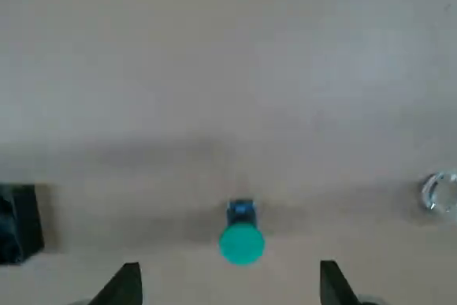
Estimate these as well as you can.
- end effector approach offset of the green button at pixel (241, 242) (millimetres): 102
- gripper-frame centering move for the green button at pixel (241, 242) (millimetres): right 1, down 30
